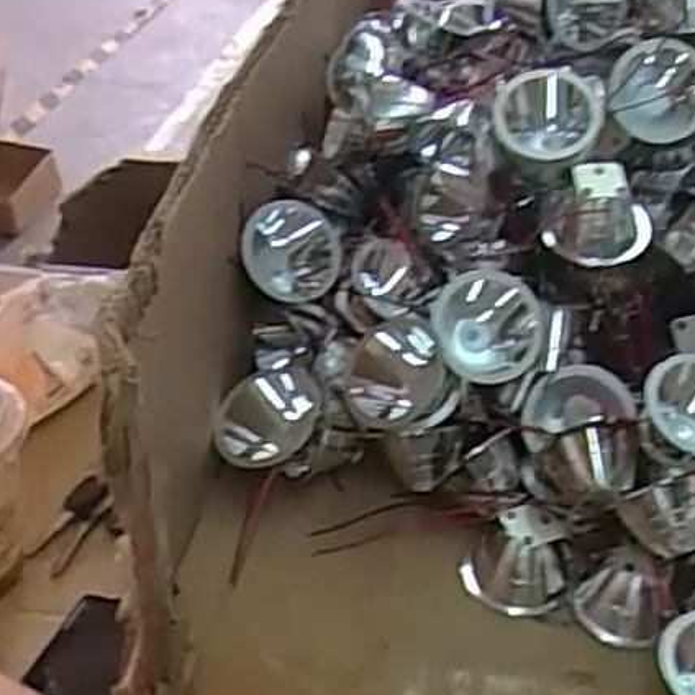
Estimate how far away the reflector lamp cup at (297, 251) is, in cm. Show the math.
Edges: (290, 198), (290, 305)
Real size ≈ 4.8 cm
Size in pixels = 305 - 198 = 107 px
Focal length ≈ 1030 px
Distance from the camera = focal length * real size / size in pixels = 1030 * 4.8 / 107 = 46.2 cm
